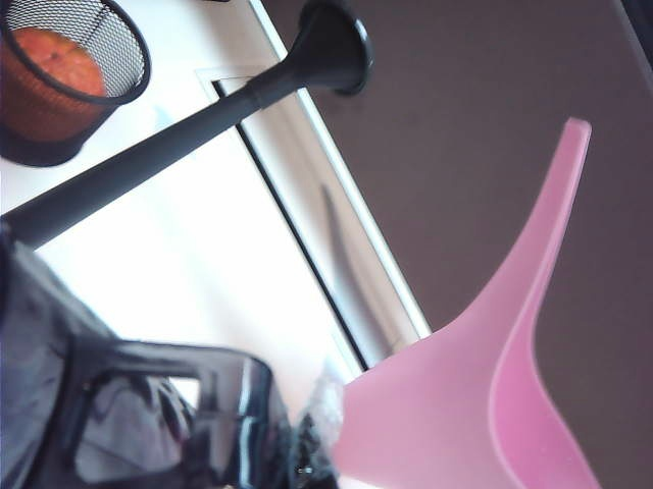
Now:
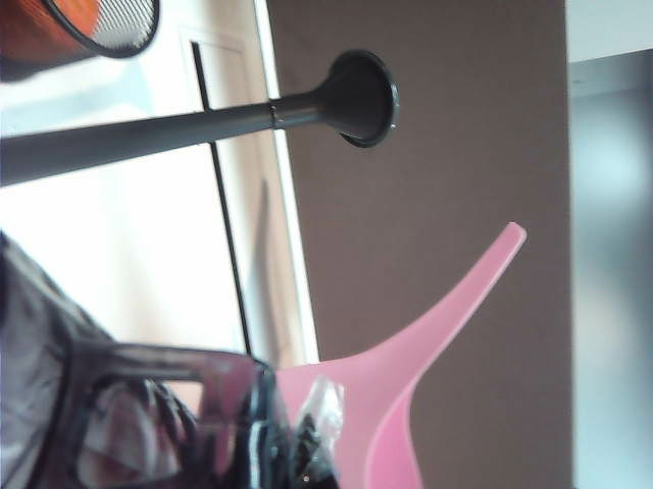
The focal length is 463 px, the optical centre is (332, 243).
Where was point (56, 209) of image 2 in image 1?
[129, 260]
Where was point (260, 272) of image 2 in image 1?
[346, 273]
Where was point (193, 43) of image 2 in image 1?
[214, 82]
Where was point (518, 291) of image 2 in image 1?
[627, 203]
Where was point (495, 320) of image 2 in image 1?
[612, 244]
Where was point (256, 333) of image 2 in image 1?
[362, 337]
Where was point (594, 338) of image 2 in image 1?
out of view
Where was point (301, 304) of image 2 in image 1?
[401, 295]
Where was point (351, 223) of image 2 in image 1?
[420, 197]
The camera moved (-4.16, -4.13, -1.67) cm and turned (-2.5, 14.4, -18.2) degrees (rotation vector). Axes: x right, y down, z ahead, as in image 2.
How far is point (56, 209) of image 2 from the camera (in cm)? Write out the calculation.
Match in image 1: (129, 260)
Lens distortion: small
Without the rotation = (129, 260) rotated by (2.5, -14.4, 18.2) degrees = (-20, 146)
Parallax in x = -20 − 56 = -76 px
Pixels from centre = -20 − 332 = -352 px
Depth = (focal length × move right − pixels from centre × move ahead) ÷ parallax = (463 × (-4.16) − (-352) × (-1.67)) ÷ (-76) = (-1926.08 − 587.84) ÷ (-76) = -2513.92 ÷ (-76) = 33.1 cm
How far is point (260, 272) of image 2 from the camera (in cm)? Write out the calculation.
Match in image 1: (346, 273)
Lens distortion: small
Without the rotation = (346, 273) rotated by (2.5, -14.4, 18.2) degrees = (223, 238)
Parallax in x = 223 − 260 = -37 px
Pixels from centre = 223 − 332 = -109 px
Depth = (focal length × move right − pixels from centre × move ahead) ÷ parallax = (463 × (-4.16) − (-109) × (-1.67)) ÷ (-37) = (-1926.08 − 182.03) ÷ (-37) = -2108.11 ÷ (-37) = 57.0 cm
